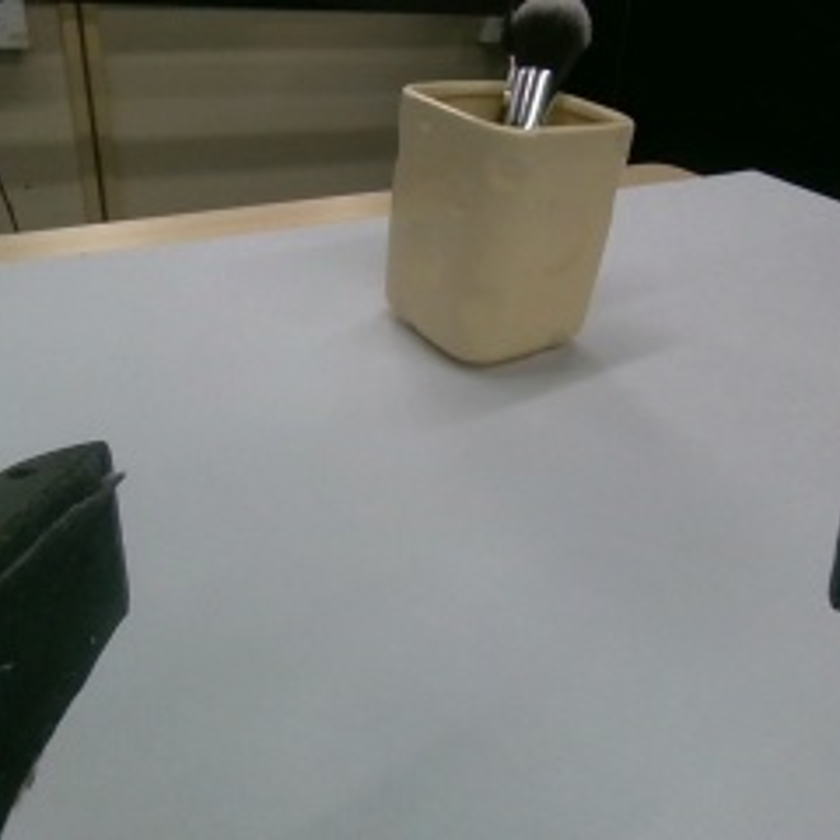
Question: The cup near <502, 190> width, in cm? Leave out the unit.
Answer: 9.6

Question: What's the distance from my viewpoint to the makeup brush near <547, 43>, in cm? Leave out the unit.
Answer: 33.8

